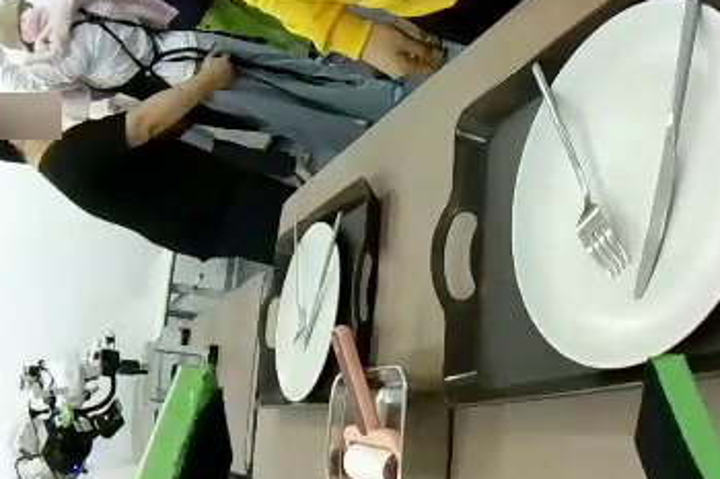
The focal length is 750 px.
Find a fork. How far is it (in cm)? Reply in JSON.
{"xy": [597, 235], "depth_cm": 52.3}
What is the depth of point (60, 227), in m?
3.437
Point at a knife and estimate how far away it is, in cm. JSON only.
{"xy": [665, 181], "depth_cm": 46.9}
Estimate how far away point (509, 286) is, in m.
0.635
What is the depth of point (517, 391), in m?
0.579
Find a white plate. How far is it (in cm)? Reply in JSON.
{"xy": [301, 362], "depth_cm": 102.2}
